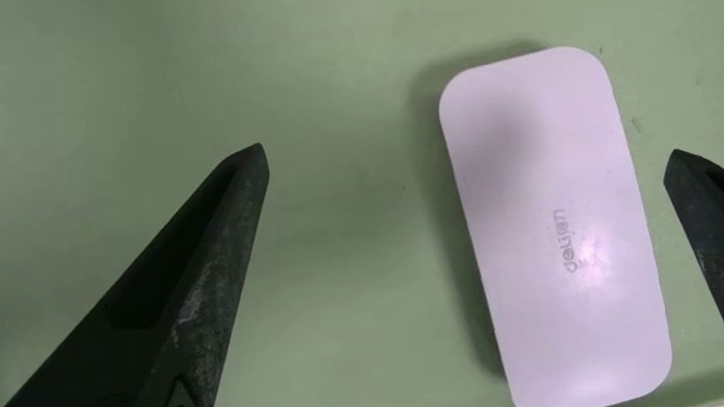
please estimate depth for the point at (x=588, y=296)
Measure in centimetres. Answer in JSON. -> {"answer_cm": 17.7}
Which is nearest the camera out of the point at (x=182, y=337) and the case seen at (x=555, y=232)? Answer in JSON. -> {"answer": "point at (x=182, y=337)"}
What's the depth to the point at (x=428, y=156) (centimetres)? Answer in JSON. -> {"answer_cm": 20.8}
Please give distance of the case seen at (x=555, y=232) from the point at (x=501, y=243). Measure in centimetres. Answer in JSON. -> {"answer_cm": 1.8}
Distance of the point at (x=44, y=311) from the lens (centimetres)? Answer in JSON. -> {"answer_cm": 22.5}
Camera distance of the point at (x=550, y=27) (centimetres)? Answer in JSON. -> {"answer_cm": 20.0}
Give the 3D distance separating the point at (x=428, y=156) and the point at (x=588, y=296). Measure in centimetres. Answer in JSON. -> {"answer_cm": 7.8}
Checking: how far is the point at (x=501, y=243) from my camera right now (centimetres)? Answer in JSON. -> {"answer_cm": 17.8}
